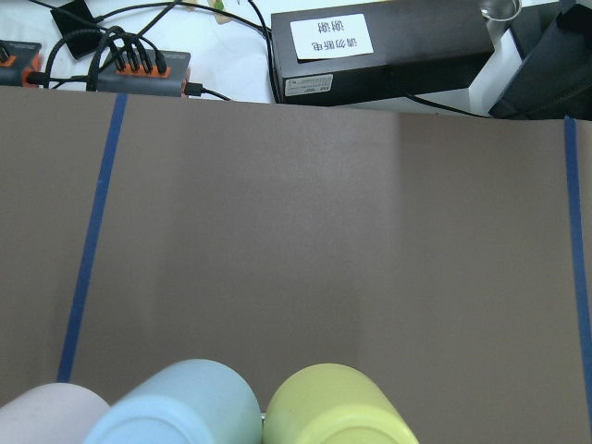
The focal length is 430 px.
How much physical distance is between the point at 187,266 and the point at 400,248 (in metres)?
0.173

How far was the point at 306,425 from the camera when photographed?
0.176 metres

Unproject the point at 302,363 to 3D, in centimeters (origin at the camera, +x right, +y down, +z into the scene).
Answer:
(0.4, 10.8, 32.5)

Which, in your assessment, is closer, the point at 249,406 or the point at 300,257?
the point at 249,406

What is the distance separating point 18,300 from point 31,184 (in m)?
0.096

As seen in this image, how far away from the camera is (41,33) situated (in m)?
0.510

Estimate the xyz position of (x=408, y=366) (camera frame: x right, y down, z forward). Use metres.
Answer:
(0.085, 0.112, 0.327)

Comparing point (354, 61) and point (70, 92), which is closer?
point (70, 92)

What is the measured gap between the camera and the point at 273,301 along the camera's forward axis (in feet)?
1.106

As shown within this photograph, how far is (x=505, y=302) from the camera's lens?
342 mm

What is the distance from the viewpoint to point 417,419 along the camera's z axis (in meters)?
0.317

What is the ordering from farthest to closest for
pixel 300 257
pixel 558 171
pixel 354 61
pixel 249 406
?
pixel 354 61
pixel 558 171
pixel 300 257
pixel 249 406

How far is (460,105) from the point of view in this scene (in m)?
0.504

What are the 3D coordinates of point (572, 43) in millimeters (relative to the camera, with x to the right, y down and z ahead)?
(313, -201, 484)

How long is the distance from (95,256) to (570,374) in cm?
38.3

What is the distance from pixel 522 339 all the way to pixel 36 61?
0.569 m

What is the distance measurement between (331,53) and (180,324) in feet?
0.993

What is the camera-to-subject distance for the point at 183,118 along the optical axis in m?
0.377

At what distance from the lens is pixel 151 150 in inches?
14.51

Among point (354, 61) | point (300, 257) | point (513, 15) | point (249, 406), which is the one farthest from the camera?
point (513, 15)

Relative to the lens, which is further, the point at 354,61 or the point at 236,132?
the point at 354,61

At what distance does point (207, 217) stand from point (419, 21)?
31.0 centimetres

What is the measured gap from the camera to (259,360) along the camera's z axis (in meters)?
0.325
